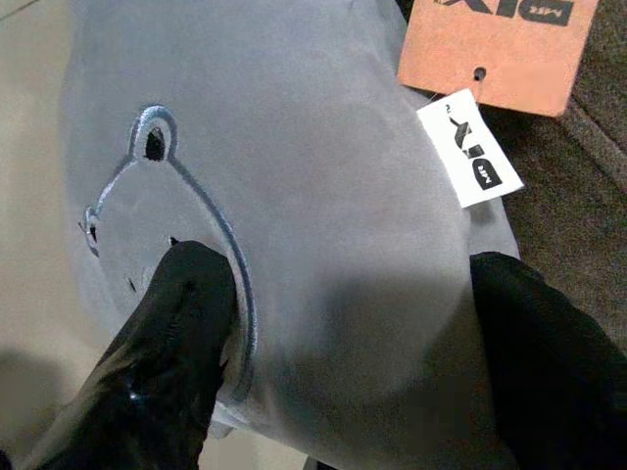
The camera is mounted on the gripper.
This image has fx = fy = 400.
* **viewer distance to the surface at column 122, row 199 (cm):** 11.4
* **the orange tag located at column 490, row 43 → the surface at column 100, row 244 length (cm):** 12.4
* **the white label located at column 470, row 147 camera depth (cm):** 9.0
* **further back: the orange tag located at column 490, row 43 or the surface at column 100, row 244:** surface at column 100, row 244
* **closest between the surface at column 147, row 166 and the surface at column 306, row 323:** surface at column 306, row 323
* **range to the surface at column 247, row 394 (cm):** 9.3
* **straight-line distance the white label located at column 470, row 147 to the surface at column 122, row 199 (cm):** 9.5
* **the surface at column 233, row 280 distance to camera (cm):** 8.8
